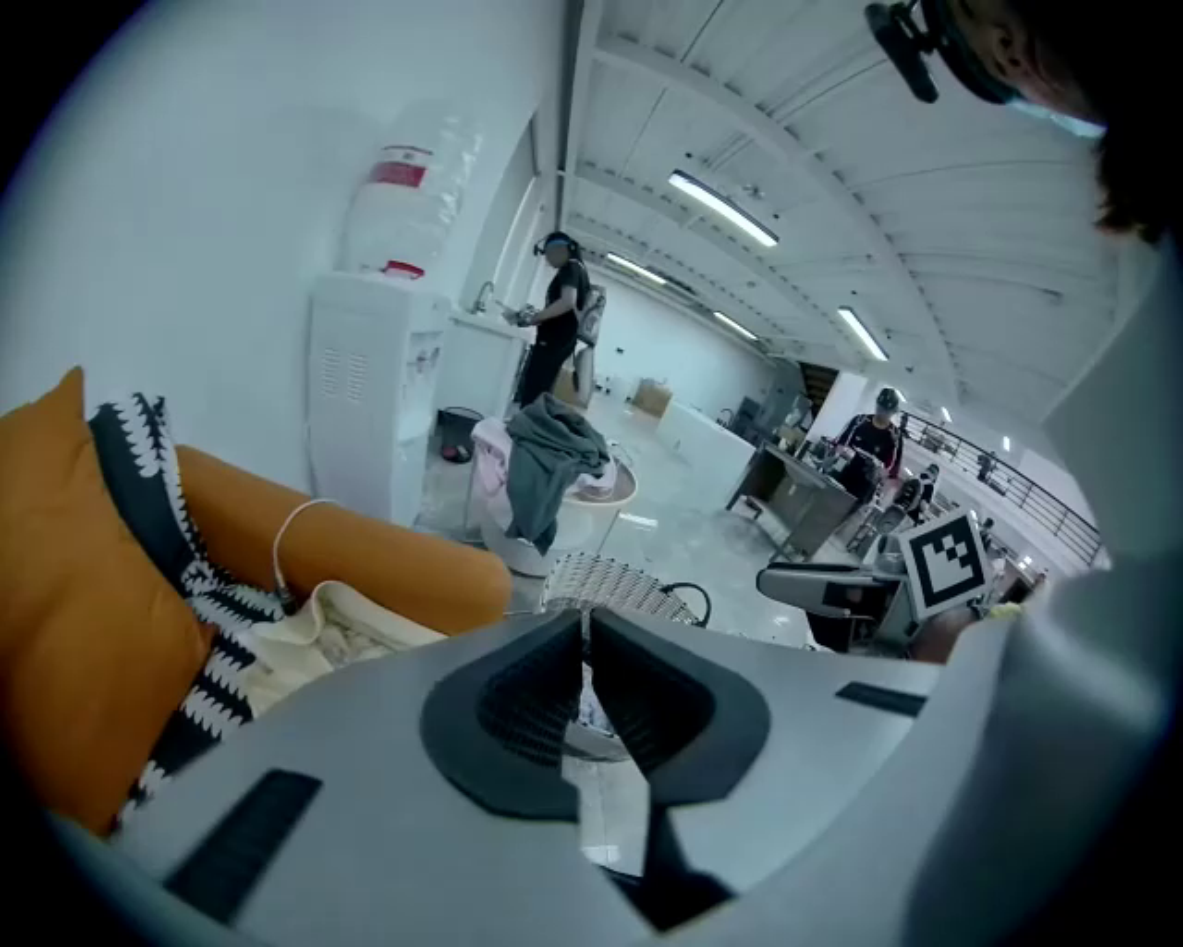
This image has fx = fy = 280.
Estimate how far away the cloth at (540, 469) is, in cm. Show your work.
True size ≈ 33.3 cm
Endpoints: (512, 511), (578, 415)
Size in pixels = sqrt((578 - 512)^2 + (511 - 415)^2) = 116 px
Depth = focal length * true size / size in pixels = 280 * 33.3 / 116 = 80.4 cm
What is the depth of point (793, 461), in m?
1.95
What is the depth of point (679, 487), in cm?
259.1
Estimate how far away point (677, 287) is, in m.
4.71
